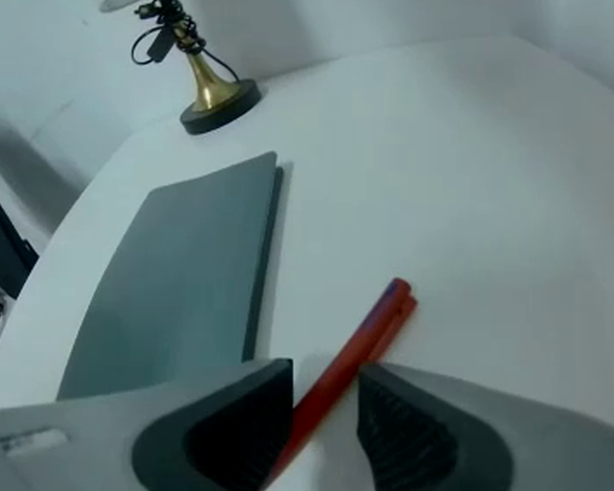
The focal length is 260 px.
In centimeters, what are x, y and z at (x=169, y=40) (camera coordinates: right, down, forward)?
(-20.3, -28.8, 29.1)

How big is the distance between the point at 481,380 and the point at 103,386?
21.6 cm

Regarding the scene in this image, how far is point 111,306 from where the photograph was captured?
0.17 metres

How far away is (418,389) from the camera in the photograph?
3.15 inches

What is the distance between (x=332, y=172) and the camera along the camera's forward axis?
20.3cm

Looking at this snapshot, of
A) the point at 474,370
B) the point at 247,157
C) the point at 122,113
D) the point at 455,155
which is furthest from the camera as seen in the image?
the point at 122,113

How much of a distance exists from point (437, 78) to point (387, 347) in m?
0.30

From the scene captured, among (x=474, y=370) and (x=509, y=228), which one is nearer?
(x=474, y=370)

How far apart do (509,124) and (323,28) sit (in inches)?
13.44

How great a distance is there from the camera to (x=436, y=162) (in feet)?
0.57

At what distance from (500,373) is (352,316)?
0.242ft

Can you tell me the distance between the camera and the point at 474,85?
223 mm

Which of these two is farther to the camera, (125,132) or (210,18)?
(125,132)

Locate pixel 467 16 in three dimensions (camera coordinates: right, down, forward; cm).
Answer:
(26.2, -37.7, 29.6)

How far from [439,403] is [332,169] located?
7.02 inches

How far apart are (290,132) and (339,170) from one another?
99mm

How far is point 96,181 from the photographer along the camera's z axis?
1.351 ft

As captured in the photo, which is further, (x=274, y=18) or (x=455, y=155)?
(x=274, y=18)

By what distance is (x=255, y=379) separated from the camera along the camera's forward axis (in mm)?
94

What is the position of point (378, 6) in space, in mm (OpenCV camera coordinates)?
(109, -378, 310)

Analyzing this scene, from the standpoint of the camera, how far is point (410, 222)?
0.499 feet

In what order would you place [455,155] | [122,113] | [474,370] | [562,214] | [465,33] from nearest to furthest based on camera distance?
[474,370] → [562,214] → [455,155] → [465,33] → [122,113]

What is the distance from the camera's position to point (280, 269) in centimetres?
16.2
